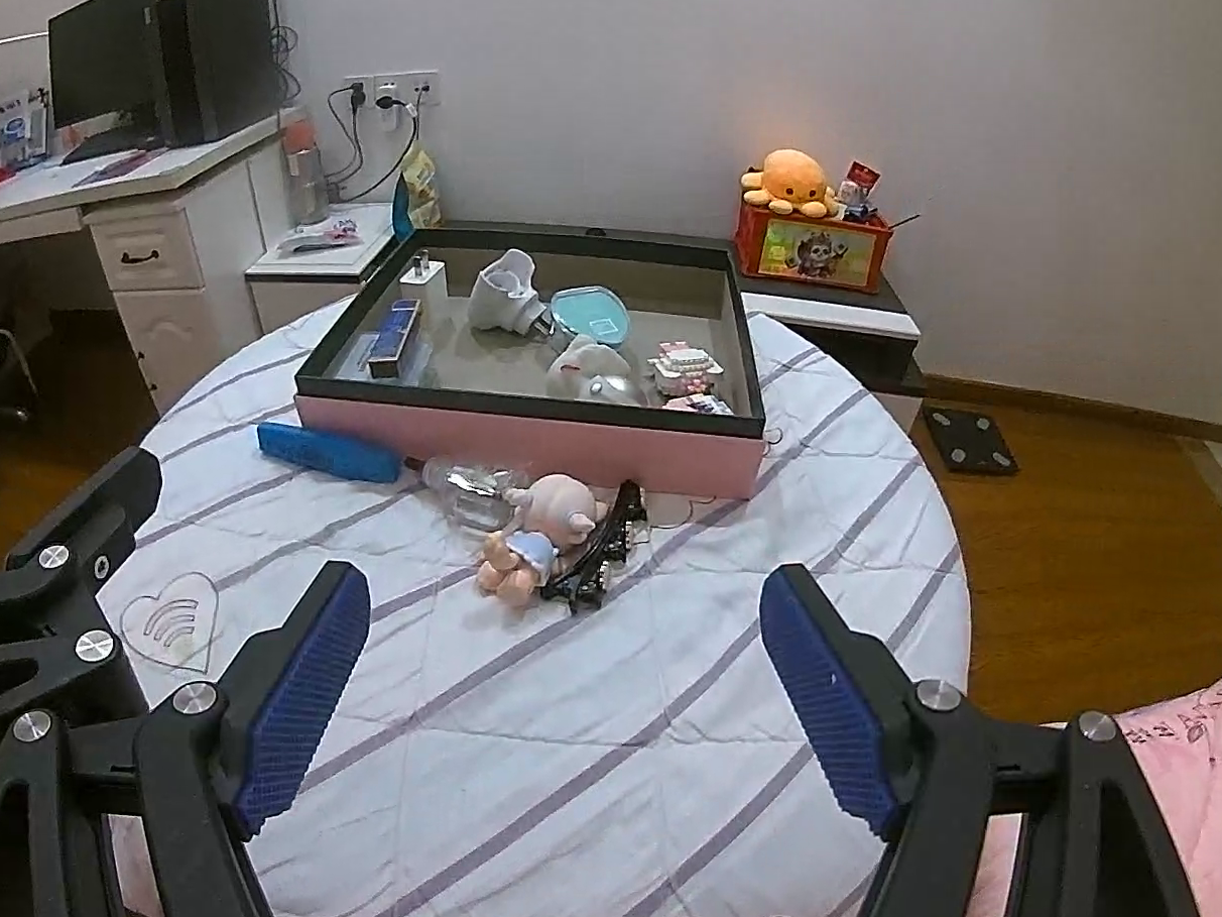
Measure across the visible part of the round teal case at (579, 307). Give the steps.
True span ≈ 6.2 cm
Edges: (551, 298), (630, 324)
Span in pixels = sqrt((630 - 551)^2 + (324 - 298)^2) = 83 px
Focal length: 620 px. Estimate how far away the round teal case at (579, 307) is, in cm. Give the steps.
Distance from the camera = focal length * true span / span in pixels = 620 * 6.2 / 83 = 46.3 cm
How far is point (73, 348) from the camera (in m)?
1.822
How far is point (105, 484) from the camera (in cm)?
11.0
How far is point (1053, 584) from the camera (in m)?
1.085
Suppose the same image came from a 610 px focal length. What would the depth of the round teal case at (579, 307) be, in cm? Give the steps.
Distance from the camera = focal length * true span / span in pixels = 610 * 6.2 / 83 = 45.6 cm
